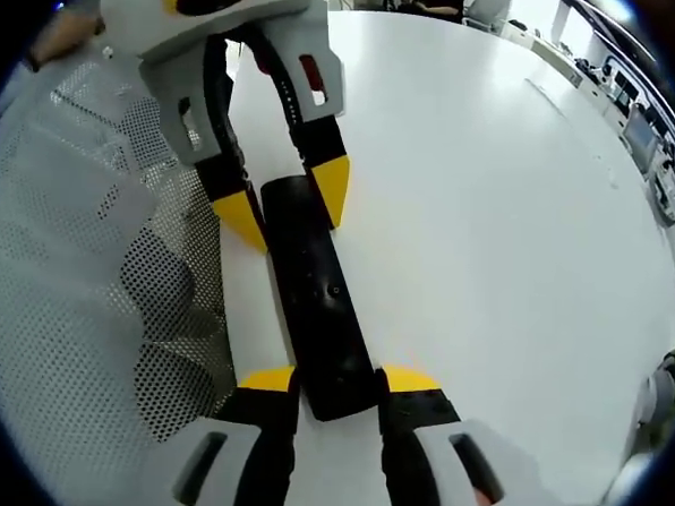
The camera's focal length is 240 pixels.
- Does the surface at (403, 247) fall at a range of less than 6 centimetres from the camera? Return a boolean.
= False
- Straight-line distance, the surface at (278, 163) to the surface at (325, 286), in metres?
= 0.111
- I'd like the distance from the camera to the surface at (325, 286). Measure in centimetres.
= 12.7
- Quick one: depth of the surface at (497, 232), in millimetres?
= 150
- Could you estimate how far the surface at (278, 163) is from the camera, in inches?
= 7.0
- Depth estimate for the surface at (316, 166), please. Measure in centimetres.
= 11.9
